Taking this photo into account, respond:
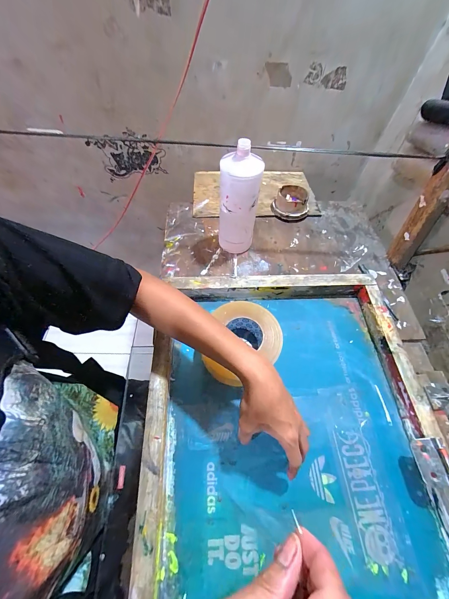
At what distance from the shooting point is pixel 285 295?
1.795ft

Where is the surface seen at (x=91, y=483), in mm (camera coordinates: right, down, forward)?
(-156, 216, 293)

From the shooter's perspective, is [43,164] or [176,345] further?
[43,164]

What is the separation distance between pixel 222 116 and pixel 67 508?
948mm

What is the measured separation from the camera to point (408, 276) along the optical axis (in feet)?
1.968

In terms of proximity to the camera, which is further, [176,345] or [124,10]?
[124,10]

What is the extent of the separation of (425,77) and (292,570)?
920 millimetres

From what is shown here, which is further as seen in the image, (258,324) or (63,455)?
(258,324)

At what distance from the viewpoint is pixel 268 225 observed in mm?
678

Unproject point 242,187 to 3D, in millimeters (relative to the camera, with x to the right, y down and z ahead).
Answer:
(32, -198, 441)

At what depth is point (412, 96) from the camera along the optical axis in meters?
0.623

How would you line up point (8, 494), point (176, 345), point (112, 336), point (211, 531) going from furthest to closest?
1. point (112, 336)
2. point (176, 345)
3. point (211, 531)
4. point (8, 494)

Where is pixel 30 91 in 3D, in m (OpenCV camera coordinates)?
(-0.508, -0.544, 0.653)

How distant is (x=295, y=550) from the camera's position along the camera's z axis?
158 millimetres

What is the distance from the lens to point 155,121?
2.472 ft

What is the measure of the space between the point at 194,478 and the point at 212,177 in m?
0.773

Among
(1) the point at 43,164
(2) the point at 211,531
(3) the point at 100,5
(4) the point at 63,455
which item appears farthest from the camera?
(1) the point at 43,164

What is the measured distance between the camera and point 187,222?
0.672 metres

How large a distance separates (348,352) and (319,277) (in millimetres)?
162

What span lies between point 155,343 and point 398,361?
0.436 meters

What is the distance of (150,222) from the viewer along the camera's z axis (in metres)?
1.000

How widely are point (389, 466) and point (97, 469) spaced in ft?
1.424

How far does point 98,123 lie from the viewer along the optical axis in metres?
0.733
